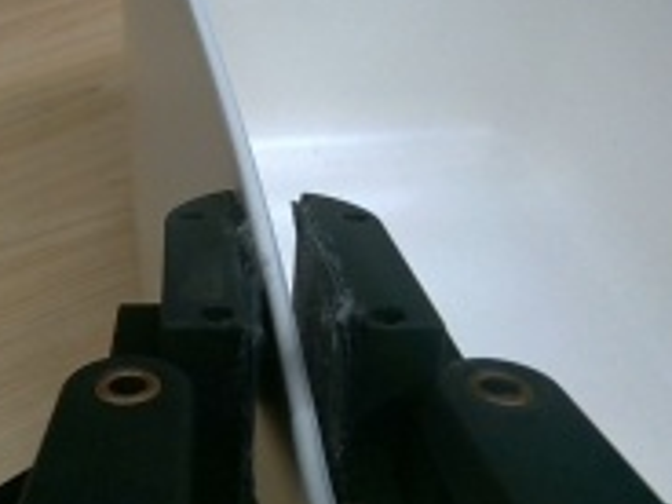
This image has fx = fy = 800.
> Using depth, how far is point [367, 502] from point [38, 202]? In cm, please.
About 24 cm, straight-line.
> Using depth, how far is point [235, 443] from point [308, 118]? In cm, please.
About 25 cm, straight-line.
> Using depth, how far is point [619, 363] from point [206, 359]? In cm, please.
About 22 cm, straight-line.
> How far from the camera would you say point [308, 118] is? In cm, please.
That's 32 cm.
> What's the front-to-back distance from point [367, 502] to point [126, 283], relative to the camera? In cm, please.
My estimate is 18 cm.
